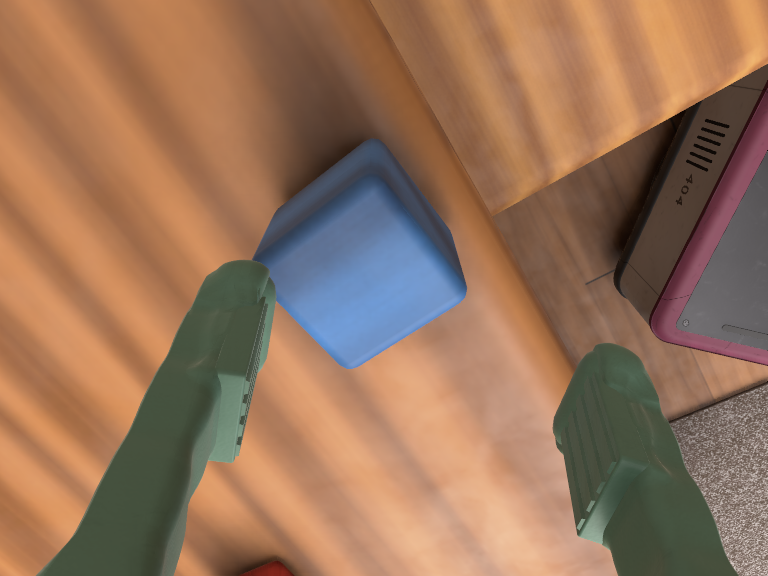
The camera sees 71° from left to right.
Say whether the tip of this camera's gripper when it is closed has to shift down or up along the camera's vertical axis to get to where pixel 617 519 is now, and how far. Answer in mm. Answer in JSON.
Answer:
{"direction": "down", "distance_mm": 26}

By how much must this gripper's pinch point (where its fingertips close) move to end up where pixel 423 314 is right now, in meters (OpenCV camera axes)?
(0.003, -0.009, 0.031)

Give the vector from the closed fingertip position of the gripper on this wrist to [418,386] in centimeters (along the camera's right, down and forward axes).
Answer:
(0.6, 2.6, 10.3)

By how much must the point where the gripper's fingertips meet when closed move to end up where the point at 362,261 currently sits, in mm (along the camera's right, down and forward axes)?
(-15, -25, 23)

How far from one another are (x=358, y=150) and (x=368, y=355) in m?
0.068

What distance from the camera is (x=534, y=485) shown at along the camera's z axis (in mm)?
258

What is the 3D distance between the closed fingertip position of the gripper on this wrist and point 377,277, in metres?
0.034

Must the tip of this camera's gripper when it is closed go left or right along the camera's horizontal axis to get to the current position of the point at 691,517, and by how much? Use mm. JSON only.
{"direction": "right", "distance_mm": 42}

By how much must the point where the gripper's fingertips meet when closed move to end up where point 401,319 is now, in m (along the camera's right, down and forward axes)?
(-0.004, -0.007, 0.032)

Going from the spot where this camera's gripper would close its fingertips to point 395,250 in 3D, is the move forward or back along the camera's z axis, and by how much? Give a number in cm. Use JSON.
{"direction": "forward", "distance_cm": 2.1}

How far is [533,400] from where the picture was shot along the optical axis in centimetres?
23.8

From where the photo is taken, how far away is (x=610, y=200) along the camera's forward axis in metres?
0.963

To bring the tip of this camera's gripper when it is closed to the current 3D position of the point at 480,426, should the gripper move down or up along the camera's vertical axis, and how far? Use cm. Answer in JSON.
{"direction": "down", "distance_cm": 4.6}

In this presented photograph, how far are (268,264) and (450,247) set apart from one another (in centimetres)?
6.0

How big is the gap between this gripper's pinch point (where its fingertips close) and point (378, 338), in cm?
3.7

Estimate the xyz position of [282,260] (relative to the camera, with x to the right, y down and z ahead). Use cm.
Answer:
(-2.9, -0.8, 15.7)

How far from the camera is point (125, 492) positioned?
0.229 feet

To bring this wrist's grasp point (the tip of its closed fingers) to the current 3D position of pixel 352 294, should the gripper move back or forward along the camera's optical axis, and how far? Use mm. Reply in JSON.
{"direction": "forward", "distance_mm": 28}

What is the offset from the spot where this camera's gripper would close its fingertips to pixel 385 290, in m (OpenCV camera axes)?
(-0.009, -0.016, 0.027)

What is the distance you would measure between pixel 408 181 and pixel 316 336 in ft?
0.198
